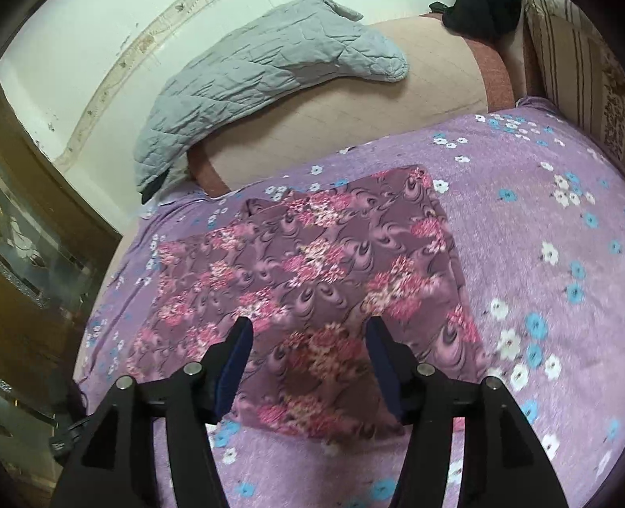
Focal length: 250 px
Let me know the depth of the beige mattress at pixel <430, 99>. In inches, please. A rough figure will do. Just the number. 14
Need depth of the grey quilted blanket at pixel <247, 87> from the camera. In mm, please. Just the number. 337
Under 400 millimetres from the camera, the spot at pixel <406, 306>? Yes.
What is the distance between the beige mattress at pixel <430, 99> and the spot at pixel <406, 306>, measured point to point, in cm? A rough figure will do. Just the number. 40
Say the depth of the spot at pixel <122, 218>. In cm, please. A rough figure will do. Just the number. 101
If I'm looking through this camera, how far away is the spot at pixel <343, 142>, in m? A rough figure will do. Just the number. 0.44
